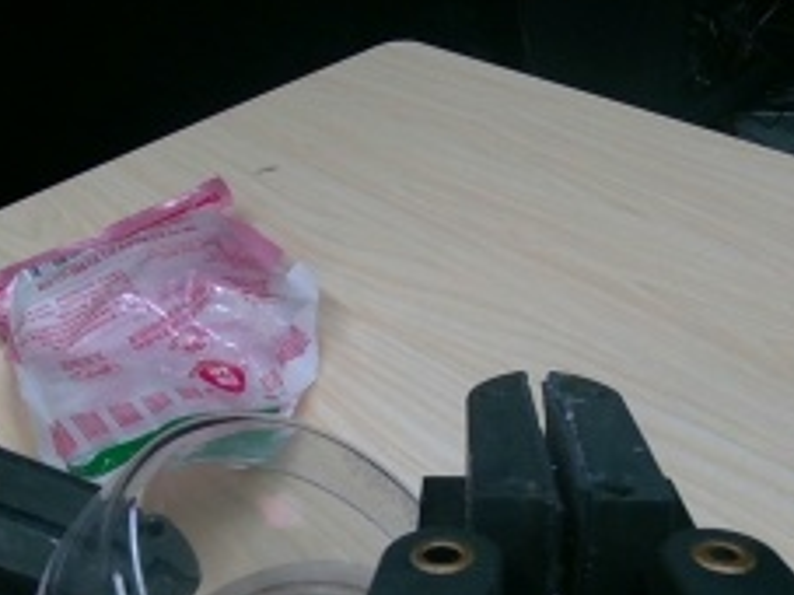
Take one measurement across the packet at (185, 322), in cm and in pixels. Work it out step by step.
Actual size ≈ 14.1 cm
Endpoints: (24, 390), (308, 272)
Apparent size = sqrt((308 - 24)^2 + (390 - 272)^2) = 308 px
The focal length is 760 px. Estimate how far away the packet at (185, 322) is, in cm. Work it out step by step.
Depth = focal length * actual size / apparent size = 760 * 14.1 / 308 = 34.8 cm
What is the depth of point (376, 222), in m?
0.459
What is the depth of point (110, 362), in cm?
33.3
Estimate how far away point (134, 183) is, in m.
0.520
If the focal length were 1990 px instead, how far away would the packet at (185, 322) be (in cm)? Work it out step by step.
Depth = focal length * actual size / apparent size = 1990 * 14.1 / 308 = 91.1 cm
